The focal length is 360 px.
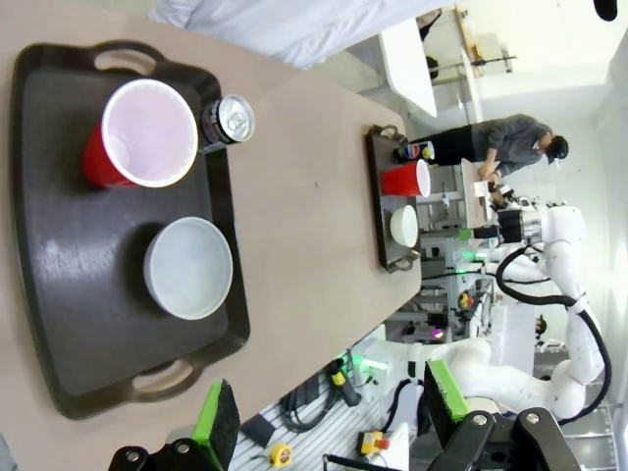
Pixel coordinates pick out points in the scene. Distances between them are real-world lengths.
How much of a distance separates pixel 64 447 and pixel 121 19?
1.662ft

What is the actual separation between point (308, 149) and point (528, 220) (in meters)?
0.580

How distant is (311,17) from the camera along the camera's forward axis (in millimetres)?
575

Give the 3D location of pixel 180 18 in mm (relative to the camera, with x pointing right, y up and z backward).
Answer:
(-249, 415, -540)

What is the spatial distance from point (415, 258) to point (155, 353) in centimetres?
87.5

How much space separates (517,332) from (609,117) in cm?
340.5

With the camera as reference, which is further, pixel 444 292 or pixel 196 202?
pixel 444 292

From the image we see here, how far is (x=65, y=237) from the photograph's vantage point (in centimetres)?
30.0

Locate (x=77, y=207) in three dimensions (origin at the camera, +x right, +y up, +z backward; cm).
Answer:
(-24.5, 3.5, -31.2)

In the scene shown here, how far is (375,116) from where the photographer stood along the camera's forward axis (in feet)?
3.109

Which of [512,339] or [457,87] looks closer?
[512,339]

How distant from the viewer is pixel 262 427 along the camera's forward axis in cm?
69.4

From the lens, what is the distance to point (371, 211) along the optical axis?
2.904 ft

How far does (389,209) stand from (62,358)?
852 millimetres

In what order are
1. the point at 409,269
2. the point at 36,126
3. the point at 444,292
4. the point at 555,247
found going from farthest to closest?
the point at 444,292
the point at 409,269
the point at 555,247
the point at 36,126

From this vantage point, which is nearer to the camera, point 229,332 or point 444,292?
point 229,332

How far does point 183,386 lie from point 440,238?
7.182ft

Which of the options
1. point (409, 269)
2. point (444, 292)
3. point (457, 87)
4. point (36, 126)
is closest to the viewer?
point (36, 126)

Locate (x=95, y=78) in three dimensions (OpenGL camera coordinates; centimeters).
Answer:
(-24.9, 18.5, -32.4)

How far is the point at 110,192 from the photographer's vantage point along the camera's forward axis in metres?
0.346

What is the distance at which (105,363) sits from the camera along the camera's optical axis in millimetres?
326

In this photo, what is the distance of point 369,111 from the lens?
91.8 centimetres

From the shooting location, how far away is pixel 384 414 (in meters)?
1.241
